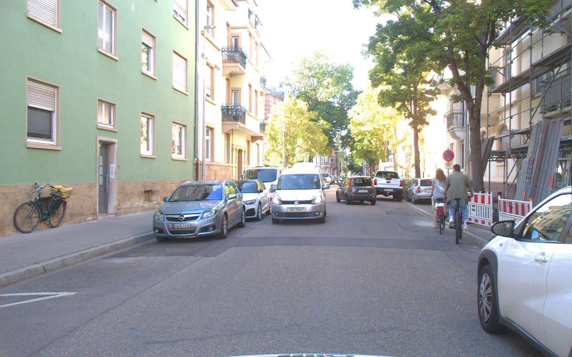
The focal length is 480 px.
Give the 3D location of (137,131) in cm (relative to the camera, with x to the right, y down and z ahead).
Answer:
(-557, -153, 1744)

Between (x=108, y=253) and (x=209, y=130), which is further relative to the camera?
(x=209, y=130)

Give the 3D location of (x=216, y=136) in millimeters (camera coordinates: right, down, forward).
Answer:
(-4272, -2165, 27802)

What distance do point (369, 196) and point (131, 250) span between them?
16495mm

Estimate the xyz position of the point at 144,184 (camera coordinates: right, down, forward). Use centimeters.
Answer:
(-548, 31, 1799)

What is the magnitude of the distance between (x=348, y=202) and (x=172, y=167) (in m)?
9.67

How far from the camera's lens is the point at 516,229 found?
4.23m

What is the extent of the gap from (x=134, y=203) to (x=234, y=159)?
48.7 ft

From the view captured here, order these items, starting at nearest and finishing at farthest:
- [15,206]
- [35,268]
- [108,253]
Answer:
1. [35,268]
2. [108,253]
3. [15,206]

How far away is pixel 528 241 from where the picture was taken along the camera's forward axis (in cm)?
420

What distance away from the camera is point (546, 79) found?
16.2m

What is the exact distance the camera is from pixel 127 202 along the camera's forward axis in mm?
16694

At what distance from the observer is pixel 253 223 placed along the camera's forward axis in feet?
51.8

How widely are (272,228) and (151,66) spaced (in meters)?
8.86

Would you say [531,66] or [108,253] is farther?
[531,66]

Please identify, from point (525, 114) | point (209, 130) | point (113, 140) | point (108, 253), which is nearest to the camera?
point (108, 253)

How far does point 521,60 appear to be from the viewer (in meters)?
20.6

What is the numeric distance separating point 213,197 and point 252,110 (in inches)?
835

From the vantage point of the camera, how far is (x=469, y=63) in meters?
19.4

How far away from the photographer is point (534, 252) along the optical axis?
12.7ft

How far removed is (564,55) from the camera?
15.2m

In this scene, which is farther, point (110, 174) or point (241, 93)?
point (241, 93)

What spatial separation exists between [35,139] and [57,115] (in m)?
1.11
